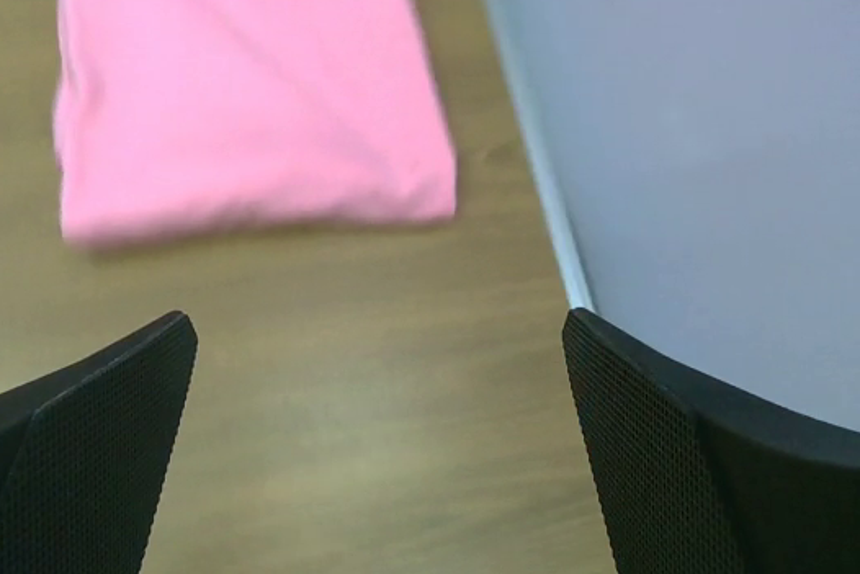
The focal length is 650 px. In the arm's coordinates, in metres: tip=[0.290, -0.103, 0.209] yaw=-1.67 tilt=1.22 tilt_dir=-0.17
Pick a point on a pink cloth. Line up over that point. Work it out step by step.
Pink cloth: pixel (241, 89)
Where the gripper would land: (321, 407)
Offset right in the picture ~ -0.055 m
Offset up in the picture ~ 0.191 m
Picture right, in the arm's axes = (cos(yaw), sin(yaw)) = (cos(-1.67), sin(-1.67)) = (-0.099, -0.995)
Picture up, in the arm's axes = (-sin(yaw), cos(yaw)) = (0.995, -0.099)
Move = offset right * picture right + offset up * picture up = -0.055 * (-0.099, -0.995) + 0.191 * (0.995, -0.099) = (0.195, 0.036) m
Goal = tip + move = (0.290, -0.103) + (0.195, 0.036) = (0.485, -0.067) m
Distance to move = sqrt(0.195**2 + 0.036**2) = 0.198 m
Already lined up (within 0.02 m)? 0.198 >= 0.02, so no
